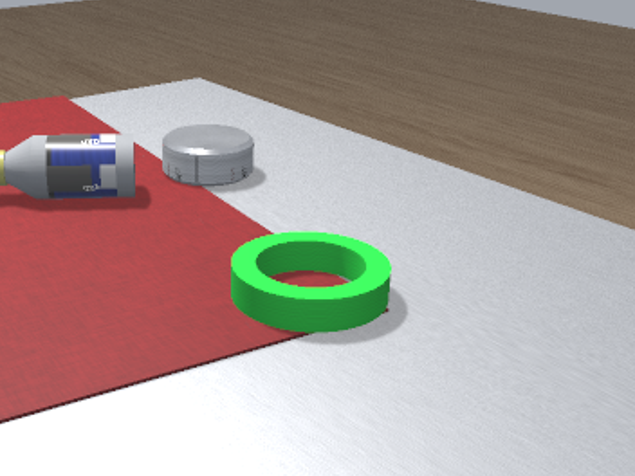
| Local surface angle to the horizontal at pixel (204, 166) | 90° |
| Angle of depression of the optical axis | 23° |
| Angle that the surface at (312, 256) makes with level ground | 90° |
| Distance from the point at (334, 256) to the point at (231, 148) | 20 cm |
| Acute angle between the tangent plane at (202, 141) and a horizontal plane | 1° |
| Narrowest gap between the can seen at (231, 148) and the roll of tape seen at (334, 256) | 17 cm |
